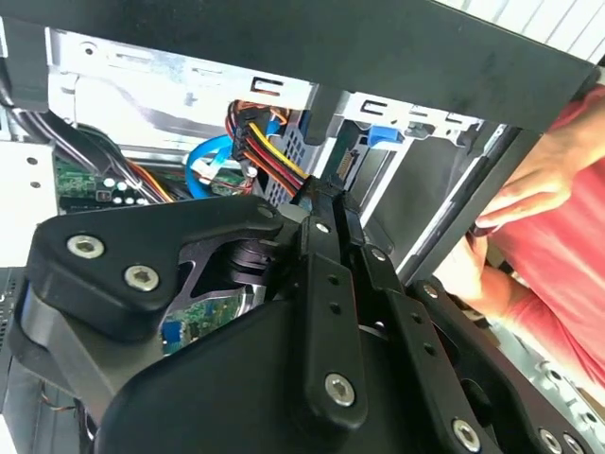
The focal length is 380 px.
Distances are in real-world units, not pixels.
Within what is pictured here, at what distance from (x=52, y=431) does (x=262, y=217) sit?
15.69 inches

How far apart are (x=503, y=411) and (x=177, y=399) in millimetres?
76

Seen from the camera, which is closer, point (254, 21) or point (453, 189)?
point (254, 21)

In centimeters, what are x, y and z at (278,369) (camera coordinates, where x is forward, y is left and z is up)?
(7.2, 0.4, -2.8)

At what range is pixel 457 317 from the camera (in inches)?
4.48

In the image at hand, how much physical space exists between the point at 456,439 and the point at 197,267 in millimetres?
69

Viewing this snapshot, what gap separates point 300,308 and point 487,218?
450 millimetres

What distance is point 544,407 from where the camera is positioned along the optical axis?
90 mm

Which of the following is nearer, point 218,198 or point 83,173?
point 218,198

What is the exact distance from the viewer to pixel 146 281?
0.072 m

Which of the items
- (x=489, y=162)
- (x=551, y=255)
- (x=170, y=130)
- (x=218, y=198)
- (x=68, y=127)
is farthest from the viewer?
(x=551, y=255)

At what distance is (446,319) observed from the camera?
112 mm

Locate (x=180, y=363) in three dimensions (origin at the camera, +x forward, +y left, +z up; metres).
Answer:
(0.064, 0.021, -0.024)

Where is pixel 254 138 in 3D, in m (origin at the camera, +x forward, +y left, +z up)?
(0.162, 0.020, 0.037)

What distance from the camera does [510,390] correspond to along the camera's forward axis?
0.090 metres

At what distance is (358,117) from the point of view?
154mm

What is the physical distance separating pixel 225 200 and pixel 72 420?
0.382m

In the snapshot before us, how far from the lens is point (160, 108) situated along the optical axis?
296mm

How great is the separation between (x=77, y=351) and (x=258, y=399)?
0.110 ft

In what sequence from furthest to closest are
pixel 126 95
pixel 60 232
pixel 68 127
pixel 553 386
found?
pixel 553 386 → pixel 126 95 → pixel 68 127 → pixel 60 232

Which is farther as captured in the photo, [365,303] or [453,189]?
[453,189]

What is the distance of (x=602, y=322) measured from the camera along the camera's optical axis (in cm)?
61.9

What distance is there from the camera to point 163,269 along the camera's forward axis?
0.251 ft
